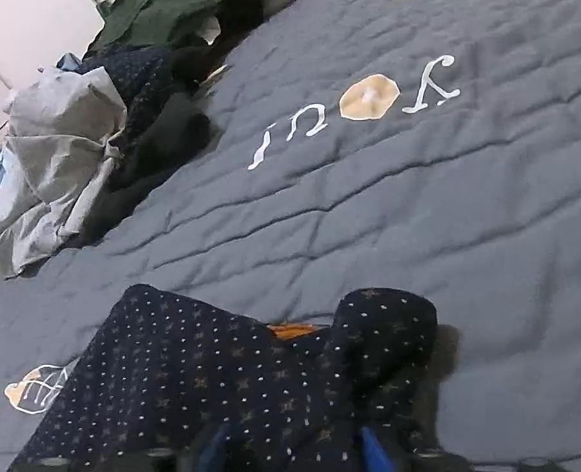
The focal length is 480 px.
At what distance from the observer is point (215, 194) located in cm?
42.3

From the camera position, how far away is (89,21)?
188.2 centimetres

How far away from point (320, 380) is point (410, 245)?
13.3cm

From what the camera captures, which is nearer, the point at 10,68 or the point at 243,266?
the point at 243,266

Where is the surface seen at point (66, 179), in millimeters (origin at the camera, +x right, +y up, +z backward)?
(-270, 78, -541)

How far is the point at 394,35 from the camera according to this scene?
50.4 centimetres

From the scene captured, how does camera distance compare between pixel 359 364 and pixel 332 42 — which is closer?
pixel 359 364

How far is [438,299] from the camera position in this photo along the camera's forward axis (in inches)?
8.59

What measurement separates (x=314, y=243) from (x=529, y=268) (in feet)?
0.46

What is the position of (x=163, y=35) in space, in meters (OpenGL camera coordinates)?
(-0.248, 0.406, -0.877)

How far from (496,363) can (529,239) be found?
0.231 ft

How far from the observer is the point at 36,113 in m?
0.51

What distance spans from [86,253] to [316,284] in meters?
0.34

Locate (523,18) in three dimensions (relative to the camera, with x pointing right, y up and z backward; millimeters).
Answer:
(215, 215, -385)

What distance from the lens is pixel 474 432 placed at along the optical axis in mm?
161

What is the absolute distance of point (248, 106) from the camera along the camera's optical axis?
22.21 inches

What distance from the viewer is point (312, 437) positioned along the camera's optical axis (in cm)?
12.9

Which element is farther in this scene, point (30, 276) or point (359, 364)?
point (30, 276)

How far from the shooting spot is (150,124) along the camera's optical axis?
53.8 centimetres

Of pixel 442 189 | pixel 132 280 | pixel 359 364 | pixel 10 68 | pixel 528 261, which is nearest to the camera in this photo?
pixel 359 364

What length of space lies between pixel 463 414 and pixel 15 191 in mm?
601

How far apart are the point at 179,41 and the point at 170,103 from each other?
386mm

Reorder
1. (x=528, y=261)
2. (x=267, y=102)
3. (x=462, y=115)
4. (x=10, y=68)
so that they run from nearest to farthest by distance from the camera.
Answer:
(x=528, y=261) < (x=462, y=115) < (x=267, y=102) < (x=10, y=68)
